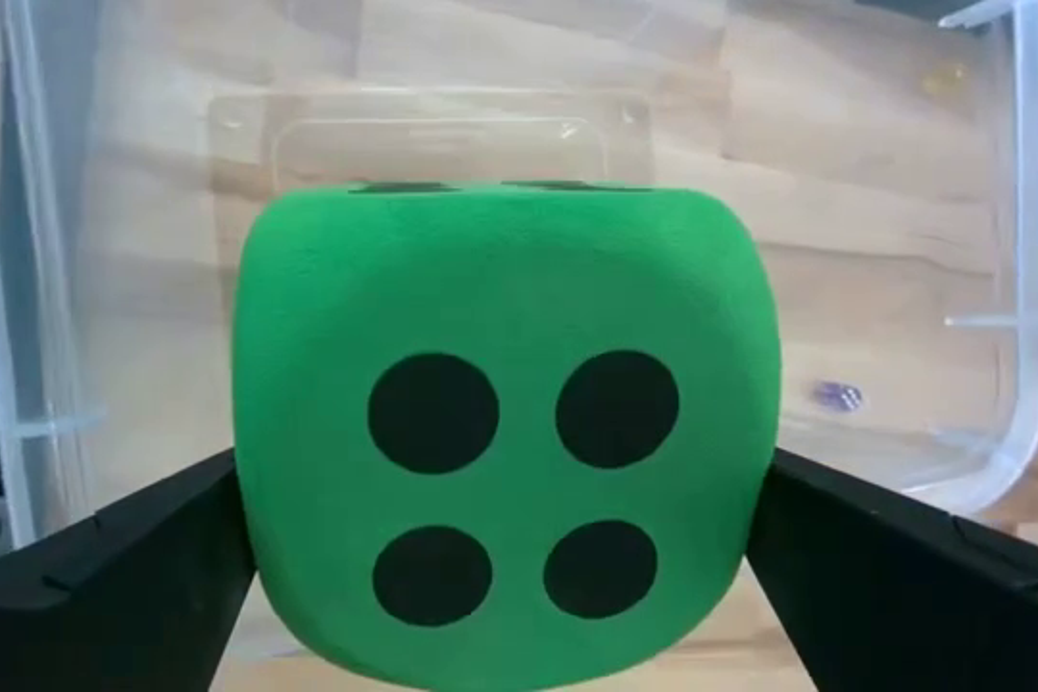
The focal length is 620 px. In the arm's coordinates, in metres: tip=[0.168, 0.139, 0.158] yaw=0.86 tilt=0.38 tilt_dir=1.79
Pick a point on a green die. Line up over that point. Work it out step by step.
Green die: pixel (502, 421)
Where the gripper would land: (503, 459)
Error right in the picture ≈ -0.008 m
Error up in the picture ≈ 0.011 m
Picture right, in the arm's axes = (cos(yaw), sin(yaw)) = (cos(0.86), sin(0.86)) = (0.652, 0.758)
Picture up, in the arm's axes = (-sin(yaw), cos(yaw)) = (-0.758, 0.652)
Move = error right · picture right + error up · picture up = -0.008 · (0.652, 0.758) + 0.011 · (-0.758, 0.652) = (-0.014, 0.001) m
Goal = tip + move = (0.168, 0.139) + (-0.014, 0.001) = (0.154, 0.140) m
Length of the move = √((-0.014)² + 0.001²) = 0.014 m
Lined up already (within 0.02 m)? 0.014 < 0.02, so yes
